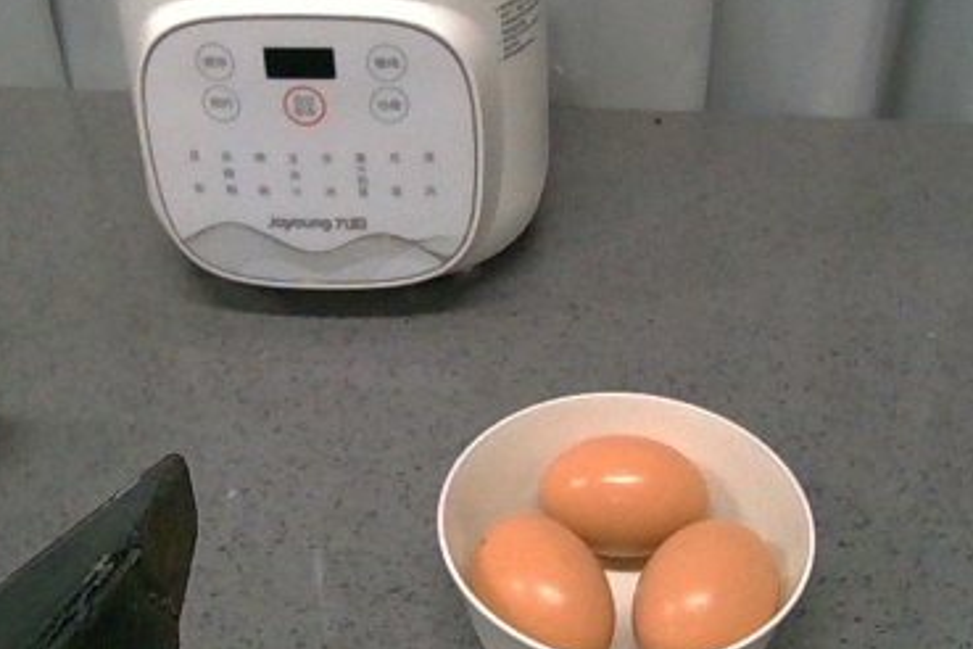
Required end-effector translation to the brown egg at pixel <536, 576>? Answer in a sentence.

Measured from the fingertips in the gripper frame, the brown egg at pixel <536, 576> lies 0.3 centimeters to the left, 17.7 centimeters down and 15.1 centimeters forward.

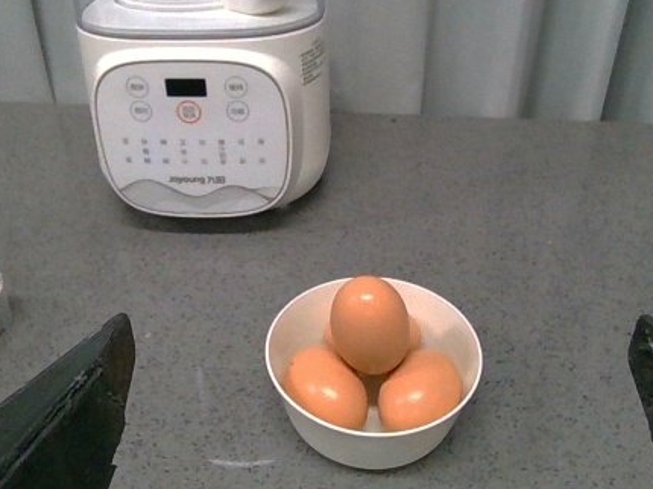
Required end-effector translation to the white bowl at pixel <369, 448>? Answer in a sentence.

Measured from the fingertips in the gripper frame, the white bowl at pixel <369, 448> lies 1.6 centimeters to the right, 19.0 centimeters down and 12.1 centimeters forward.

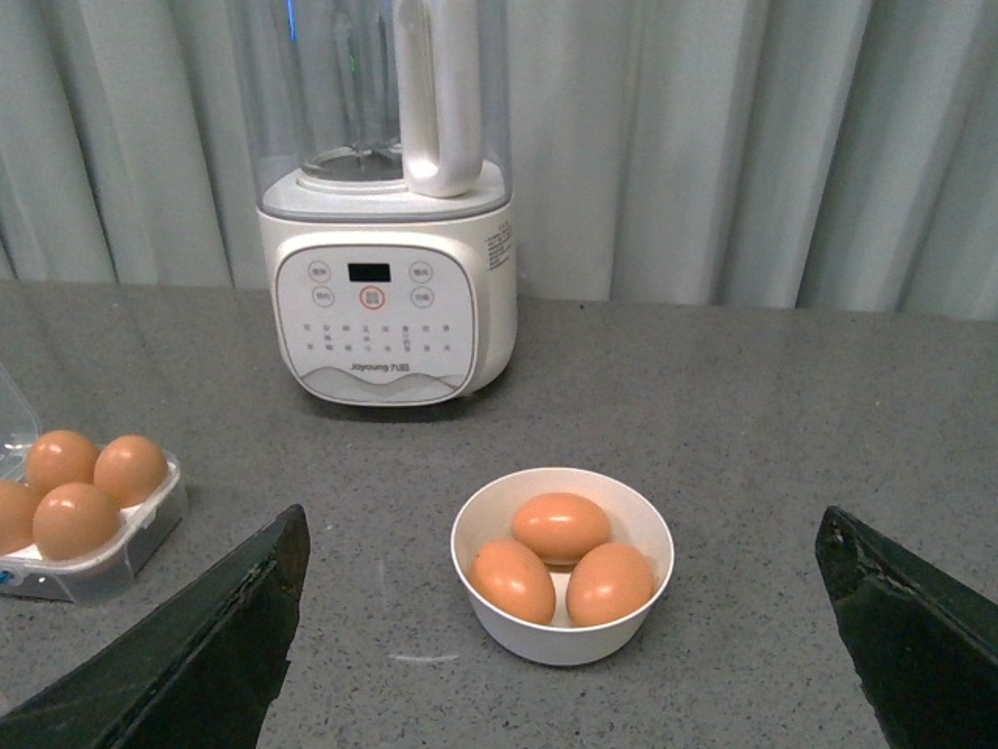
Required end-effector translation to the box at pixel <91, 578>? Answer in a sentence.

Measured from the fingertips in the gripper frame, the box at pixel <91, 578> lies 24.0 centimeters to the left, 20.0 centimeters down and 16.9 centimeters forward.

